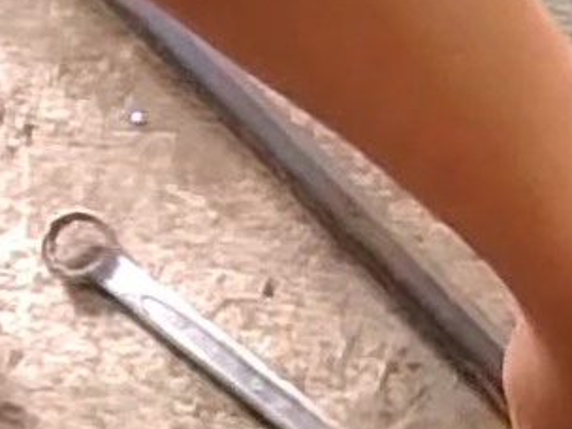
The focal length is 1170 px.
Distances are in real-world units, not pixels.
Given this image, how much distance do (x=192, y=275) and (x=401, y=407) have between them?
0.112 metres

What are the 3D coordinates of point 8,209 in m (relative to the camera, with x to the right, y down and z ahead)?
(-0.128, -0.003, 0.566)

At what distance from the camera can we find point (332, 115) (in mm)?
264

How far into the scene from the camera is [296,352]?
1.707 ft

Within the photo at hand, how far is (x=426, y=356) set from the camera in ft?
1.673

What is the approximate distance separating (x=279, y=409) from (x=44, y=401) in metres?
0.104

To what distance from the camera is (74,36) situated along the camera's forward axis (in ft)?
1.940

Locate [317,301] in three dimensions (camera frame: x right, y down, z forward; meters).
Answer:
(0.014, 0.039, 0.528)

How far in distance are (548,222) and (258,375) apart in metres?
0.256

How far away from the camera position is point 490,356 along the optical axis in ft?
1.606

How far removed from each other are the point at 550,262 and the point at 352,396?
232mm

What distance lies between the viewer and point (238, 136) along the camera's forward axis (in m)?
0.546

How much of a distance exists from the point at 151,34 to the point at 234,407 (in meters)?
0.174

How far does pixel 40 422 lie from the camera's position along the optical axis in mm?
531

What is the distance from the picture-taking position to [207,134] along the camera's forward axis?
0.560 metres

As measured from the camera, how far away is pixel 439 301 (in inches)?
19.48

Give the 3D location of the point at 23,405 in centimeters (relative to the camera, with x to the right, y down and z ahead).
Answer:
(-11.3, 8.3, 53.4)

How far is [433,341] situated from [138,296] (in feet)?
0.434
